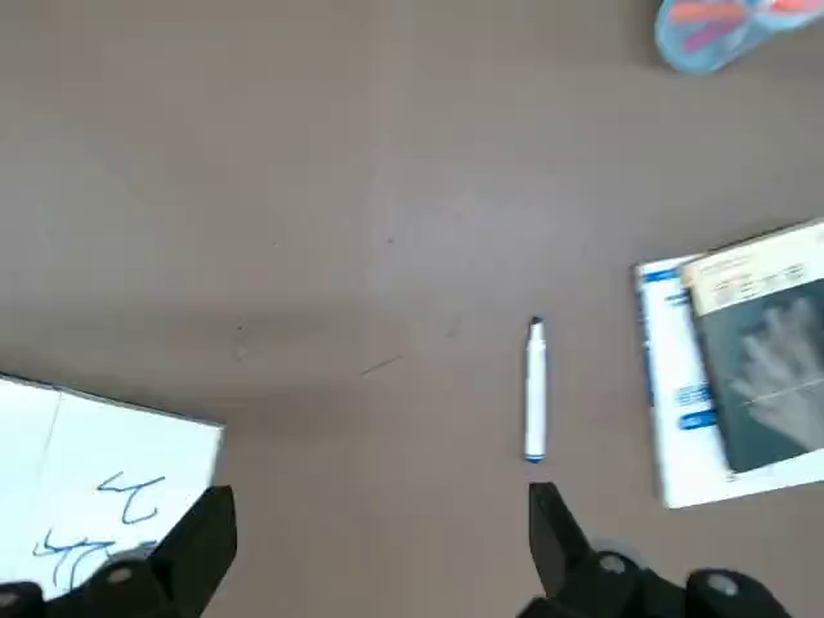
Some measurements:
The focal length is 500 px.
[INFO] the marker near (x=536, y=344) horizontal side vs hand: right
[INFO] fingertip distance (the notebook near (x=101, y=475)) (mm): 398
[INFO] Up or down in image to aim the gripper at the dark-covered book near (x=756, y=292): up
[INFO] the marker near (x=536, y=344) forward separation from fingertips along the gripper's axis (mm): 307
[INFO] forward gap from the jaw tips along the gripper's axis to the dark-covered book (mm): 301
[INFO] the dark-covered book lateral position vs fingertips (mm): right by 319
